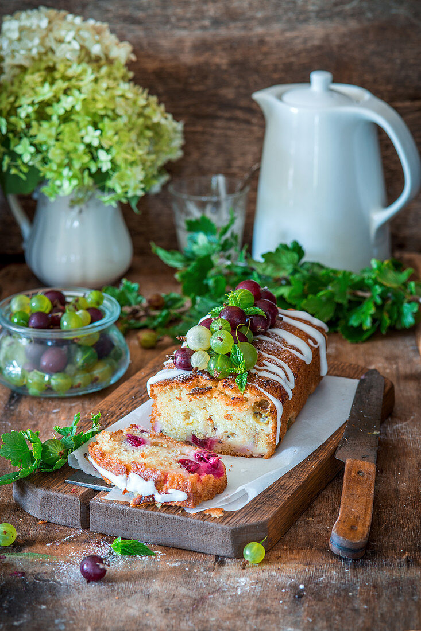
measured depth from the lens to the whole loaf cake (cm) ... 89.7
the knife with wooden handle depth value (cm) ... 86.4
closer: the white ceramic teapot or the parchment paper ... parchment paper
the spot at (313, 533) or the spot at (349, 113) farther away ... spot at (349, 113)
